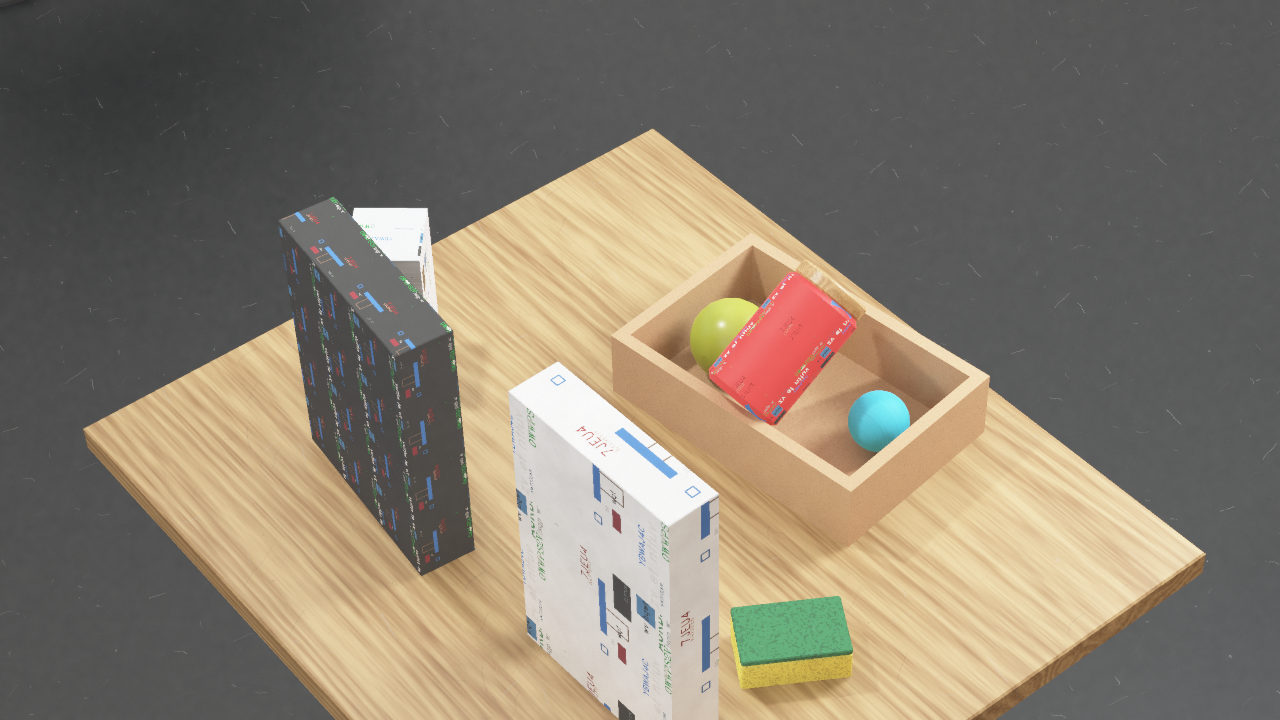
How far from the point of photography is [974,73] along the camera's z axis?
3.929 m

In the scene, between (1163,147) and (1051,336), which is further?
(1163,147)

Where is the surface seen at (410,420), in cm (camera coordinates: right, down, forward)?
(-19.7, 5.2, 220.8)

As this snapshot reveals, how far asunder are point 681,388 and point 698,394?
0.023m

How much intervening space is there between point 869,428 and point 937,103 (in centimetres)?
156.1

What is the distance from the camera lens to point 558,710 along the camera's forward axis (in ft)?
7.322

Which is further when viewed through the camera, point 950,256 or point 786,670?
point 950,256

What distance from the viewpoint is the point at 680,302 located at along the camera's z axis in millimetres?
2498

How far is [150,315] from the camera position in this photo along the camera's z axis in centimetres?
358.0

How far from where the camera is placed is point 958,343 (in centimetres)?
350.7

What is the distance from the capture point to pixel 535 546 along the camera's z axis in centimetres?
218.5

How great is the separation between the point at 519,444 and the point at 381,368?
0.523ft

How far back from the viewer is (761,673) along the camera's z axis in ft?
7.316

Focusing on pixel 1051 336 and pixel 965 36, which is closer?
pixel 1051 336

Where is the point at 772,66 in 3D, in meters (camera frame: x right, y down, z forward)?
(0.203, -0.450, 3.952)

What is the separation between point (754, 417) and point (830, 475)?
0.327 ft

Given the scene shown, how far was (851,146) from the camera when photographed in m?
3.811
